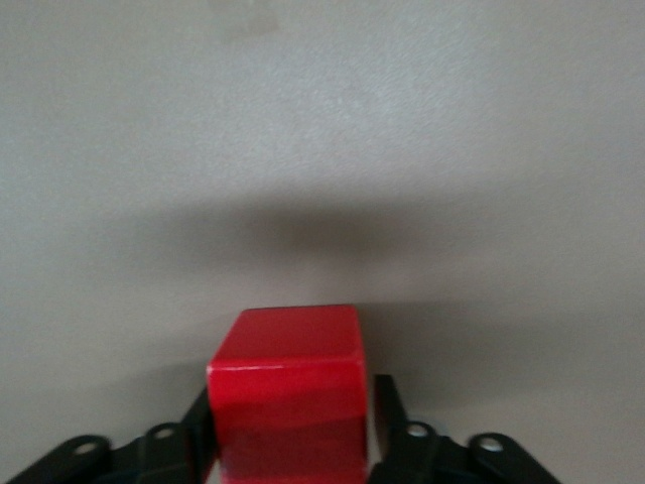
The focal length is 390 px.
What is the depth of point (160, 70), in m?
0.146
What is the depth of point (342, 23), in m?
0.142
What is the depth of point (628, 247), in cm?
15.8
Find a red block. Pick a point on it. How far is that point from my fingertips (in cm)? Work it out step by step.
Where the fingertips would meet: pixel (301, 394), depth ~ 16.4 cm
Red block: pixel (287, 392), depth ~ 12.1 cm
Forward = object depth - fingertip depth = 12.1 - 16.4 = -4.3 cm
Right of the fingertips ~ -0.1 cm
Down from the fingertips ~ -1.7 cm
Total distance = sqrt(forward**2 + right**2 + down**2) = sqrt((-4.3)**2 + (-0.1)**2 + (-1.7)**2) = 4.6 cm
